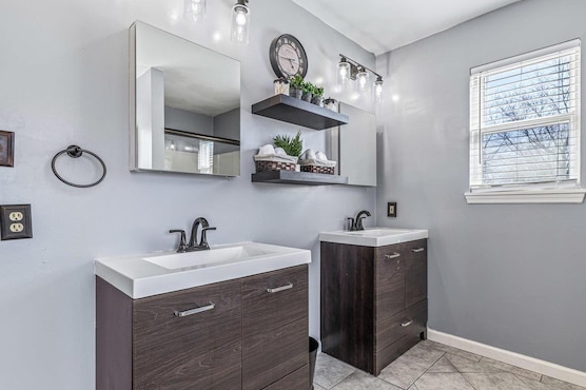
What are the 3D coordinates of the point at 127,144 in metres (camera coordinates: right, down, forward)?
(-0.79, -0.24, 1.48)

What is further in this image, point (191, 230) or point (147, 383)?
point (191, 230)

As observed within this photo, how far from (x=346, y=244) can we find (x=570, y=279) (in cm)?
150

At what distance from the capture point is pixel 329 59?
259 cm

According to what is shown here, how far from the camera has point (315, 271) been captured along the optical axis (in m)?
2.39

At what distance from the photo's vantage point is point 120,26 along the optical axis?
1.49 meters

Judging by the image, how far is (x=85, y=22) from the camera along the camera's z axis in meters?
1.39

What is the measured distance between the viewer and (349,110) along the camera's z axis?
2.67 meters

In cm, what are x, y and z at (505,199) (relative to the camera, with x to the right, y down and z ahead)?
(159, 4, 225)

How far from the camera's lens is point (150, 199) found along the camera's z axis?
1.55m

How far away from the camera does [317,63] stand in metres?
2.48

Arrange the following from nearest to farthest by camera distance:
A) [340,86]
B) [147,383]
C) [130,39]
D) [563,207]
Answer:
[147,383], [130,39], [563,207], [340,86]

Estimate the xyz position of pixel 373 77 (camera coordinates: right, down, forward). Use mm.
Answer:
(794, -1149, 3016)

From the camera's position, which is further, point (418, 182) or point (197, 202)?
point (418, 182)

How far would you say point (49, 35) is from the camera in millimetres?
1298

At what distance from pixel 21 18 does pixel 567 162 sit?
3076mm

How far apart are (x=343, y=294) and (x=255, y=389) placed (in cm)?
108

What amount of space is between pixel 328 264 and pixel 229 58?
5.18 ft

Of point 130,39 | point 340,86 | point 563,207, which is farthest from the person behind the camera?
point 340,86

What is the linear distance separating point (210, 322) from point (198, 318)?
53mm

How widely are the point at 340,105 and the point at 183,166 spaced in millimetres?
1509

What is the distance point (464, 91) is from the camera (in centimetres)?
252
